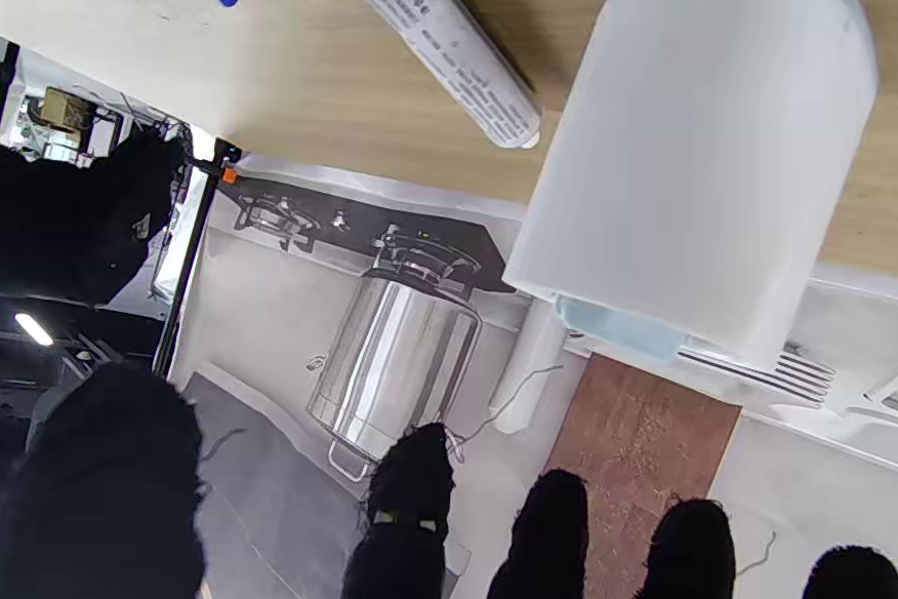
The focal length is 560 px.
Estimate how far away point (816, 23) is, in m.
0.153
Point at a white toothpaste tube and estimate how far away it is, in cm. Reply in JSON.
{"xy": [446, 38], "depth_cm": 23.7}
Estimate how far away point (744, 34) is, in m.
0.155
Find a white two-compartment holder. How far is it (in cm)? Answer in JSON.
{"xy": [702, 161], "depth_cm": 16.0}
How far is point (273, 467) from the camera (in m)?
0.880
